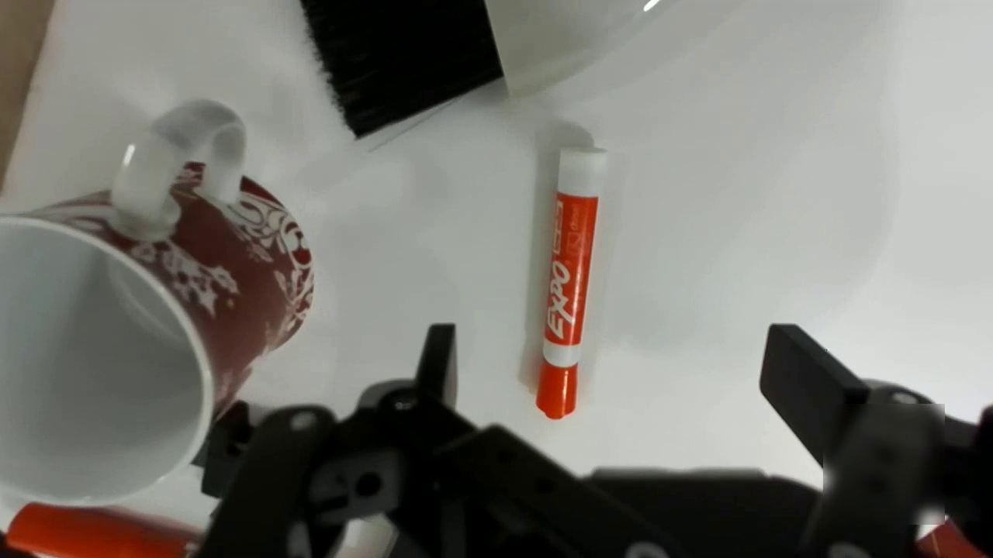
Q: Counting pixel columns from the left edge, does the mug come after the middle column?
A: no
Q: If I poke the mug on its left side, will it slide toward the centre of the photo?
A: yes
